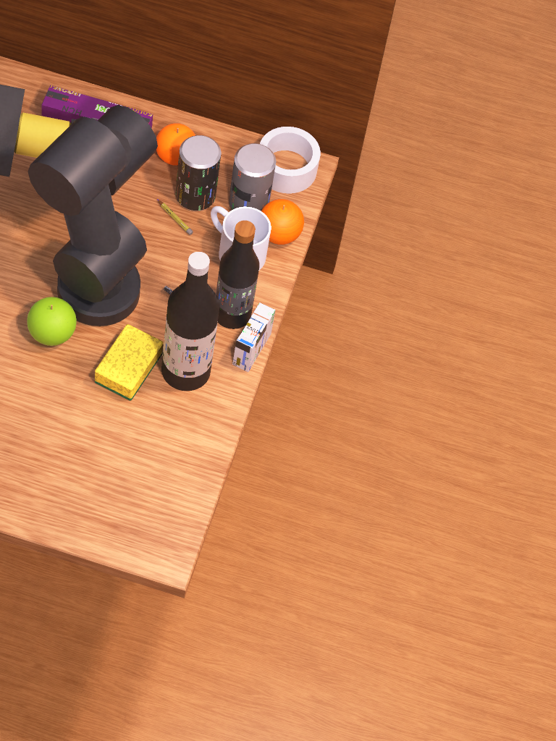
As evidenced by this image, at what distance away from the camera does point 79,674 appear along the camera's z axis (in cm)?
344.0

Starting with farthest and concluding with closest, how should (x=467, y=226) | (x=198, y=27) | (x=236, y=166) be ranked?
(x=467, y=226) → (x=198, y=27) → (x=236, y=166)

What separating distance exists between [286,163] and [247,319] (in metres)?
0.325

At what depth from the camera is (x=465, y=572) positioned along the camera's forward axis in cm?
362.2

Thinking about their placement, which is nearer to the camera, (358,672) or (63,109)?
(63,109)

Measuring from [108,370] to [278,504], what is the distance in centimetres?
83.6

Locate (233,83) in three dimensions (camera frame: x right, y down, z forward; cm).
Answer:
(-8.2, -52.8, 353.0)

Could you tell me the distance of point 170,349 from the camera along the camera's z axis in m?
2.860

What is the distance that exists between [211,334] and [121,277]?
0.610 feet

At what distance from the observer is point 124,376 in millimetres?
2899

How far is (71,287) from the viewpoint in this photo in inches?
115.62

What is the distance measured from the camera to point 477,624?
3569 mm

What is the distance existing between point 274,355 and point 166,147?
807mm

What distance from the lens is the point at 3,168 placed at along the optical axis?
2939 mm

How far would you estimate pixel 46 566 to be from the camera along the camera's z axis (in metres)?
3.541

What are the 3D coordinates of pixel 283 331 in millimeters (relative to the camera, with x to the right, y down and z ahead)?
(11, -78, 3856)

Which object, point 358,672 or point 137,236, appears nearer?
point 137,236
